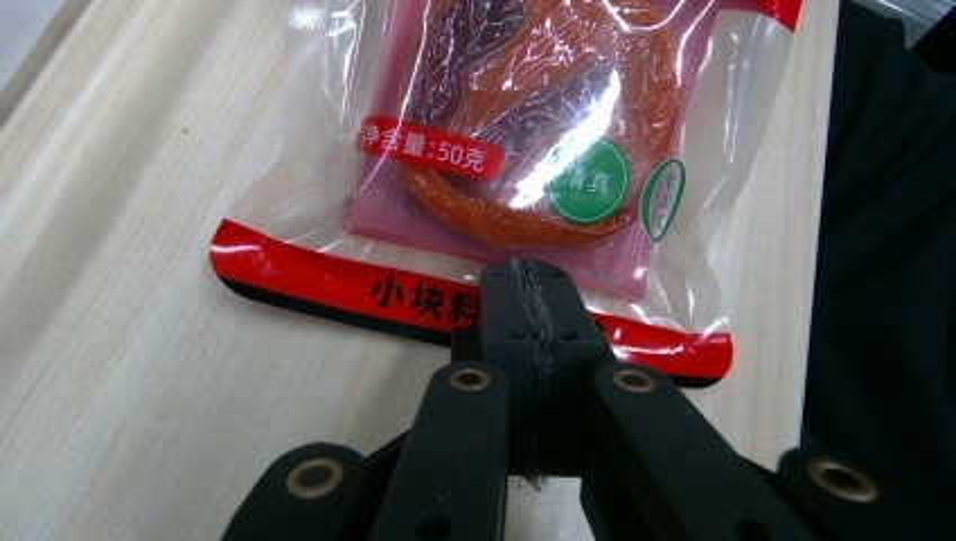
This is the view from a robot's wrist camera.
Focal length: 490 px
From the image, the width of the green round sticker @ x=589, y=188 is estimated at 0.019 m.
